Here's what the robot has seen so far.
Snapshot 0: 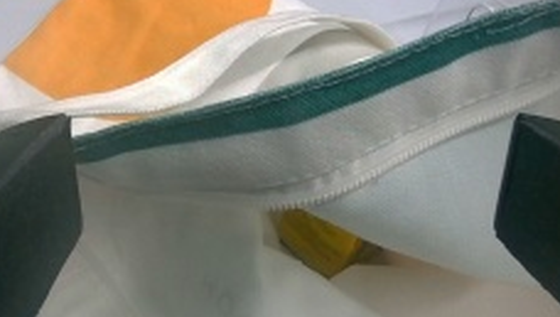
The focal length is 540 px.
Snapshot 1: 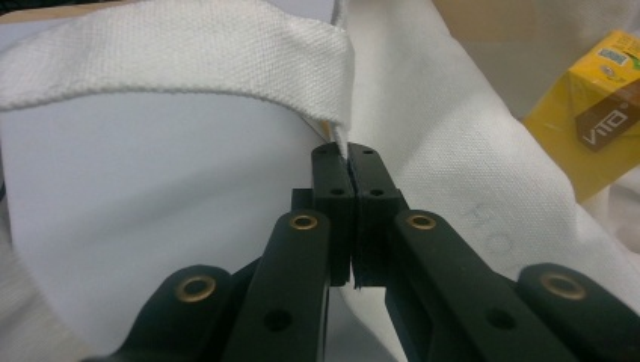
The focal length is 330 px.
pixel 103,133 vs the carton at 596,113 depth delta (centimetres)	8.7
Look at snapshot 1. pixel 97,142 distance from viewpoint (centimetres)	19.9
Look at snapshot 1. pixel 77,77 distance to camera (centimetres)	7.4
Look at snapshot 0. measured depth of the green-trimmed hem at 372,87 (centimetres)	13.3
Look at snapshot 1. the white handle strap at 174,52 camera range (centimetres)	7.7
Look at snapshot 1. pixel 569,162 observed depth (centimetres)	13.0
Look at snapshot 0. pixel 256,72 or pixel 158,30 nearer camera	pixel 256,72
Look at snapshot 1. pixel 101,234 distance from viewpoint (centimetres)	16.6
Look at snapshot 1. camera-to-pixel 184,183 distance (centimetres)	19.1
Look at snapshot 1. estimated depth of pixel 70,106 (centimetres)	21.3
